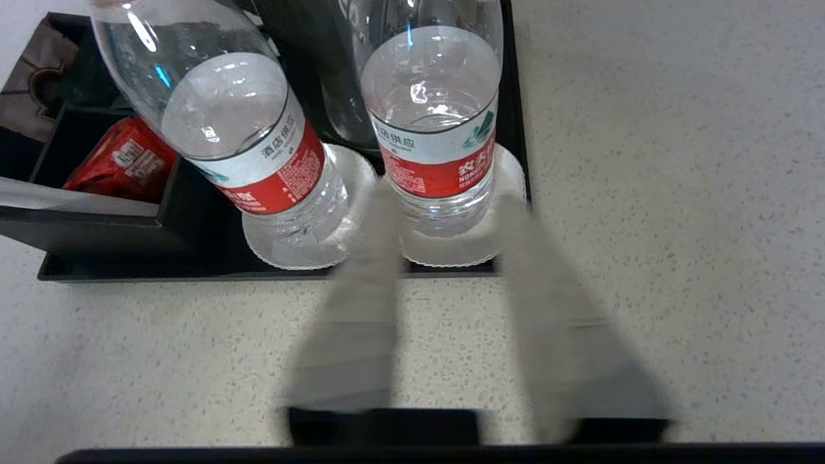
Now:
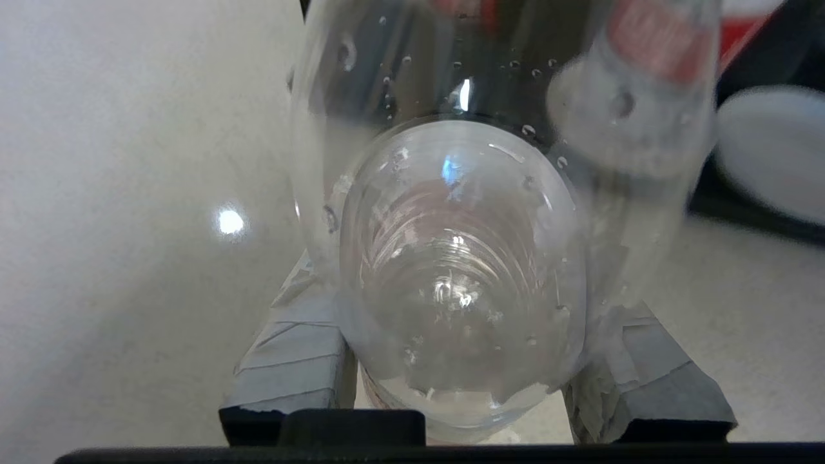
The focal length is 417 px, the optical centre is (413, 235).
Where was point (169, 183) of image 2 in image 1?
out of view
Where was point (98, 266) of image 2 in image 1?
out of view
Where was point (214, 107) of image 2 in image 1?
out of view
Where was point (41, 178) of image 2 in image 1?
out of view
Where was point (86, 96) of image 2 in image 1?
out of view
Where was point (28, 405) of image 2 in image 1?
out of view
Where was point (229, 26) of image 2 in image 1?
out of view
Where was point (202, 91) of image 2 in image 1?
out of view
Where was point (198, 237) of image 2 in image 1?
out of view
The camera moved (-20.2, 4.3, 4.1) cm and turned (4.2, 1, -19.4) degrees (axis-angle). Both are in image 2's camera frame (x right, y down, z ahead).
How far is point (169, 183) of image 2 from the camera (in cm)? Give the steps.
In image 1: out of view, so can't triangulate
Depth by eye: about 23.1 cm
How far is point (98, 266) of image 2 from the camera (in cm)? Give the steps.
In image 1: out of view, so can't triangulate
Depth by eye: about 20.8 cm
